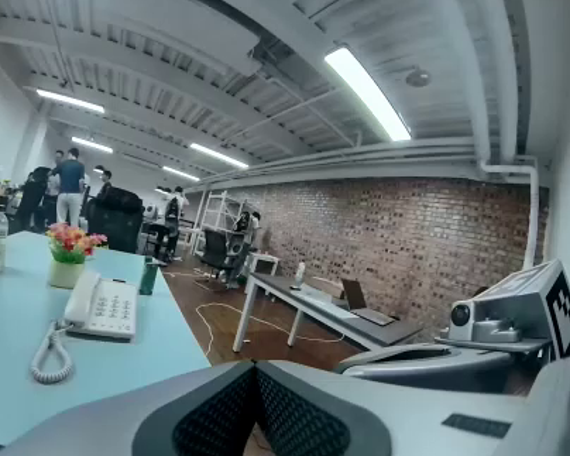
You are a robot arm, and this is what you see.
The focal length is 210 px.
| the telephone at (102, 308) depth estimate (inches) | 14.2 |
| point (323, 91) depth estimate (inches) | 90.7 |
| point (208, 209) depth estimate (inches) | 207.1 |
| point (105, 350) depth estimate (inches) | 11.2 |
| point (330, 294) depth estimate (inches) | 68.2 |
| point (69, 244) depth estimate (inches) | 16.1 |
